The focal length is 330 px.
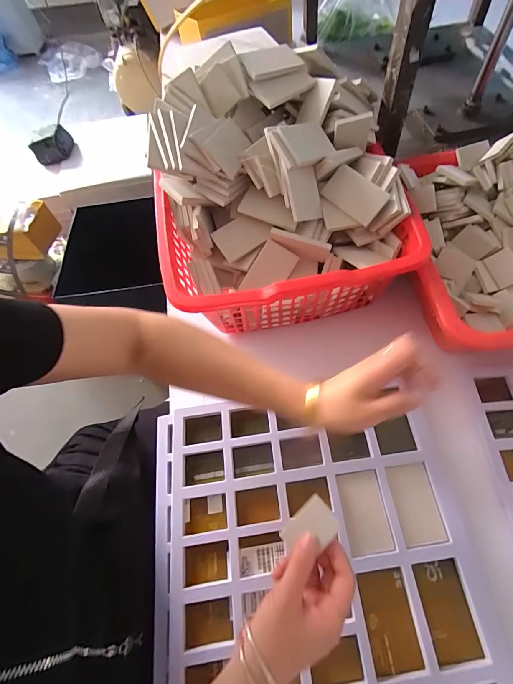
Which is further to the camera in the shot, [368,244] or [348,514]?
[368,244]

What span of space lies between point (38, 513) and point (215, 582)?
208mm

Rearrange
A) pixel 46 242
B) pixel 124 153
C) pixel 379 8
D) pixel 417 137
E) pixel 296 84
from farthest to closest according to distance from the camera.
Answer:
pixel 124 153 → pixel 46 242 → pixel 379 8 → pixel 417 137 → pixel 296 84

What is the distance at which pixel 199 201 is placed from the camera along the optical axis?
481 millimetres

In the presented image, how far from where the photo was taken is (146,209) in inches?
42.19

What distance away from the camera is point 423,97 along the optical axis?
688 millimetres

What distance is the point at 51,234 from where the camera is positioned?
1.174 metres

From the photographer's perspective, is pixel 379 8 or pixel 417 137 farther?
pixel 379 8

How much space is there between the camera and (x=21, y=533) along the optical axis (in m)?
0.380

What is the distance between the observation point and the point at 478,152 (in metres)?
0.496

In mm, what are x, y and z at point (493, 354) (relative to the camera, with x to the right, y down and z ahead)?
(372, 14, 490)

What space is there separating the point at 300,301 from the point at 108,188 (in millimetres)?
1139

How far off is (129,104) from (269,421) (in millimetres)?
2257

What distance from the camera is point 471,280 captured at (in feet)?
1.611

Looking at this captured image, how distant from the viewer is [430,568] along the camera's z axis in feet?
1.313

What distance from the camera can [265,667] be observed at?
0.291 meters

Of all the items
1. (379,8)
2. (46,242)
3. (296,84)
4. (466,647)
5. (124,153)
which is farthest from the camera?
(124,153)

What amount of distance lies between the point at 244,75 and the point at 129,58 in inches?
68.62

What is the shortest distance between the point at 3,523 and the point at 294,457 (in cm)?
32.0

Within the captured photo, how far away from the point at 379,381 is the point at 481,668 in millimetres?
322

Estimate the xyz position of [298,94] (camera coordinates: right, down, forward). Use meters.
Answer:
(0.066, -0.374, 0.462)

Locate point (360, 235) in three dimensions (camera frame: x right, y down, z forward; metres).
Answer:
(0.161, -0.166, 0.480)

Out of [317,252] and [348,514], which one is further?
[317,252]
